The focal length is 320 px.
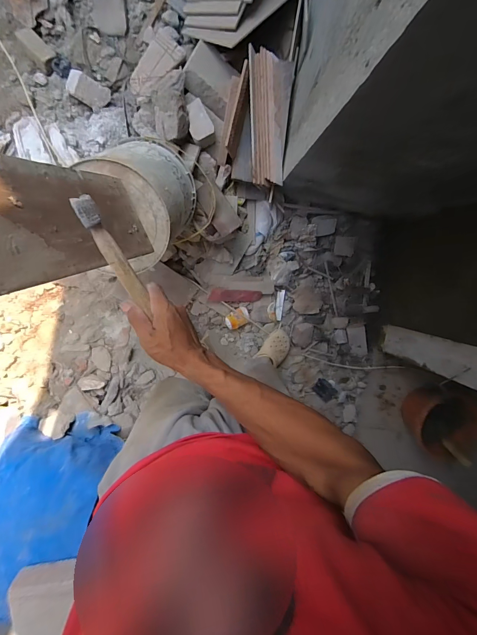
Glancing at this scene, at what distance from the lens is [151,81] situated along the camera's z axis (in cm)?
104.5

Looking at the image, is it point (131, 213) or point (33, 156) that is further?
point (33, 156)

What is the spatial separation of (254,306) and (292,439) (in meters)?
1.06

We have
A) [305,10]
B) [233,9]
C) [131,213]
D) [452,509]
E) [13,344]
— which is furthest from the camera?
[13,344]

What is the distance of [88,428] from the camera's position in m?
1.25

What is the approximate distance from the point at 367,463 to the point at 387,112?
0.63 metres

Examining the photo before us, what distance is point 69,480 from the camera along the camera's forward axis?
1002 mm

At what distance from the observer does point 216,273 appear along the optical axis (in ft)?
4.33

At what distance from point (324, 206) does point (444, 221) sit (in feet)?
1.40

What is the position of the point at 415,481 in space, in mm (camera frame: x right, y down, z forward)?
(163, 151, 298)

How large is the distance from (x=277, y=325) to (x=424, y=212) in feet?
2.37

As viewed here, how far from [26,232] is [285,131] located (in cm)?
101.0

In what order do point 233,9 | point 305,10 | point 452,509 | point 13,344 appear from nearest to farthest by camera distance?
1. point 452,509
2. point 233,9
3. point 305,10
4. point 13,344

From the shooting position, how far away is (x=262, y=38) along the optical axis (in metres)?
1.09

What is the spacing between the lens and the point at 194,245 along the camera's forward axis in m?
1.27

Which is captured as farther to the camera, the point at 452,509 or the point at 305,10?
the point at 305,10

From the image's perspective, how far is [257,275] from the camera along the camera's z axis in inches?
54.97

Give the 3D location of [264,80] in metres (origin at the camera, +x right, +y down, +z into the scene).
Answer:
(0.086, -0.790, 1.080)

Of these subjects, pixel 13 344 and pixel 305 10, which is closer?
pixel 305 10

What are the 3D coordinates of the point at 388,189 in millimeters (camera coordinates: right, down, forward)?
(582, -497, 1260)

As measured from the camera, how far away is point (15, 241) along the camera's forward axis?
40.9 cm

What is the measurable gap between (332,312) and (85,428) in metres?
1.17

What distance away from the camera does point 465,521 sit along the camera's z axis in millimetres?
258
